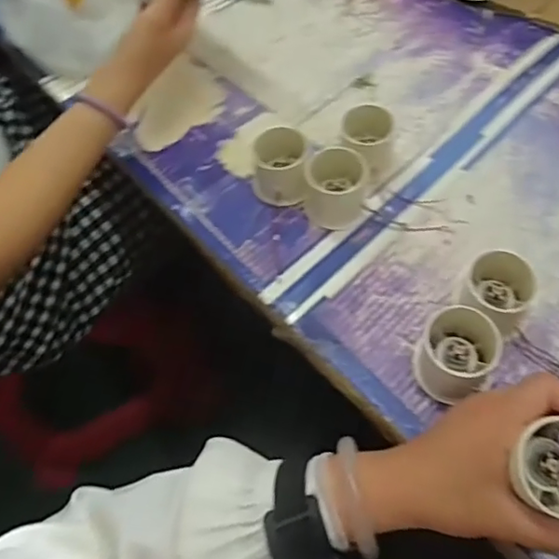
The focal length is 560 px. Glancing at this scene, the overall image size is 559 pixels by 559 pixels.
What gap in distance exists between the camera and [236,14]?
25.76 inches

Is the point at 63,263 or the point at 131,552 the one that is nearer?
the point at 131,552

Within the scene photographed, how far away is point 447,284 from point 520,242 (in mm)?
75

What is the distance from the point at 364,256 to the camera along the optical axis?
0.478 metres

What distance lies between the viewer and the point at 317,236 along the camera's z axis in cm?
49.5

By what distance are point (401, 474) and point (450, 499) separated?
0.031m

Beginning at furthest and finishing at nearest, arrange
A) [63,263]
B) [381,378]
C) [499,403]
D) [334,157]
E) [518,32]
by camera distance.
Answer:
[63,263] → [518,32] → [334,157] → [381,378] → [499,403]

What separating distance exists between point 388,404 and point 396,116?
288mm

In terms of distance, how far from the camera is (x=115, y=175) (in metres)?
0.690

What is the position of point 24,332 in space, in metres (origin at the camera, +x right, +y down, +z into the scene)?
(-0.272, 0.051, 0.659)

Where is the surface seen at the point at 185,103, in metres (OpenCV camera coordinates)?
(-0.099, -0.189, 0.591)

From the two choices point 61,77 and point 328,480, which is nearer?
point 328,480

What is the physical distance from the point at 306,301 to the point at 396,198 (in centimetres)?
12.8

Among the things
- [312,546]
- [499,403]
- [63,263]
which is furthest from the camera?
[63,263]

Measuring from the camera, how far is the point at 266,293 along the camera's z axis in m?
0.472

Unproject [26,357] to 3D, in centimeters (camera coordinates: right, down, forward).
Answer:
(-27.5, 7.9, 67.6)

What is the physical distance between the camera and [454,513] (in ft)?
1.125

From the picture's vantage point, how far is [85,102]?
0.497 meters

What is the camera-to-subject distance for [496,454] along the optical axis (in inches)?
13.35

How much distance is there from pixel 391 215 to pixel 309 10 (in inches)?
12.54

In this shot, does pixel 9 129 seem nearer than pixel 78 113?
No

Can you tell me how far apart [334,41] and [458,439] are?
454 millimetres

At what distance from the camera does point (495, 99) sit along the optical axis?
0.535 m
